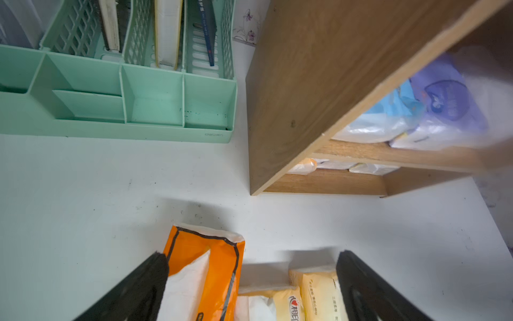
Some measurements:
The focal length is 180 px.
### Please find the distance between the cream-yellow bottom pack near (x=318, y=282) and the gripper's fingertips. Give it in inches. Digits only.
8.3

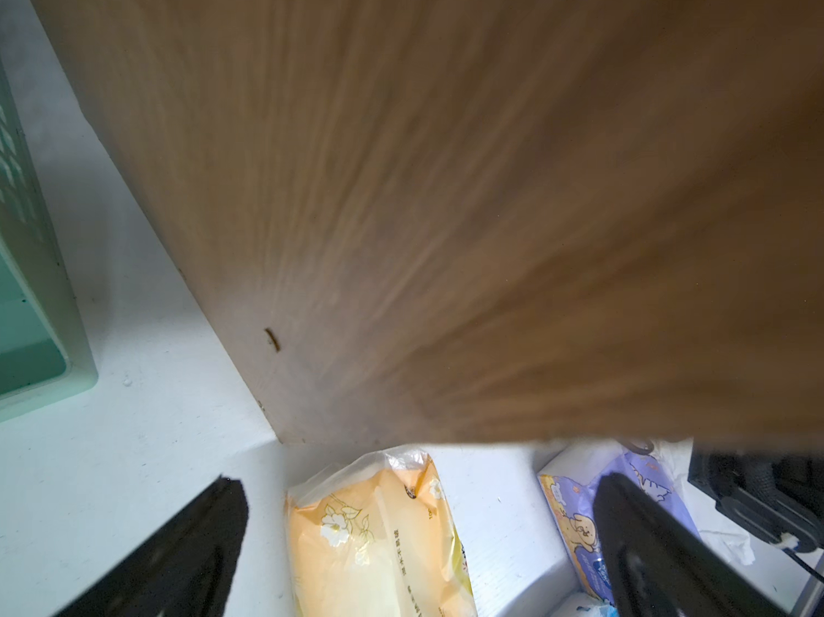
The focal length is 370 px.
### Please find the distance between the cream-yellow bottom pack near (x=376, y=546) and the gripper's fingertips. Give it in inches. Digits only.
6.1

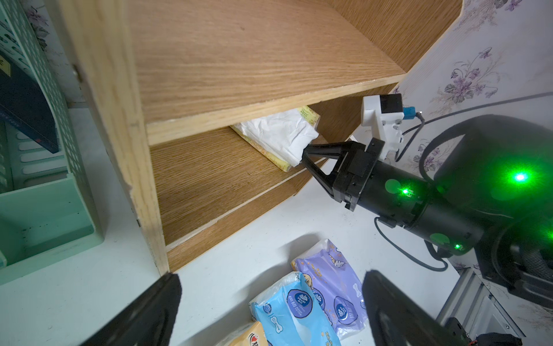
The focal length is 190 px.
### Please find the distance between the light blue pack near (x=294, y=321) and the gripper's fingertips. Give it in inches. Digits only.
10.6

